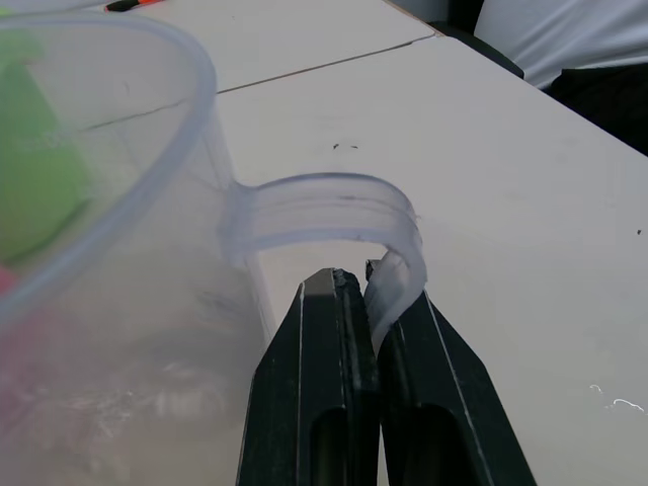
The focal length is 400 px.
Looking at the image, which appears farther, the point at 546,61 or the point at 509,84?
the point at 546,61

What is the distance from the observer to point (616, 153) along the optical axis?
0.676 feet

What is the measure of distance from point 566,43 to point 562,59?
25mm

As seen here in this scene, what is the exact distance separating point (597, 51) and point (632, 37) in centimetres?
4.2

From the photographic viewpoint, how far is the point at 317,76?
0.293 m

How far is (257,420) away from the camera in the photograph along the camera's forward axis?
0.057 m

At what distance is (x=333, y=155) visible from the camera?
0.221 meters

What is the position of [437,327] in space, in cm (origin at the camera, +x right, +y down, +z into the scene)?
(1.9, 1.5, 6.6)

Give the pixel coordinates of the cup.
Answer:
(111, 264)

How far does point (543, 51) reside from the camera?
2.120 feet

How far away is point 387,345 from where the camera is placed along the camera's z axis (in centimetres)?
6.5

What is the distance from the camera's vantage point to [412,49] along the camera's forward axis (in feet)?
1.024

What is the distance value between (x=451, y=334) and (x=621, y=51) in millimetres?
723

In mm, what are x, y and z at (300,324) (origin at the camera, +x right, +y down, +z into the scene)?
(-4, 14, 67)

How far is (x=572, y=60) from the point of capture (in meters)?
0.612
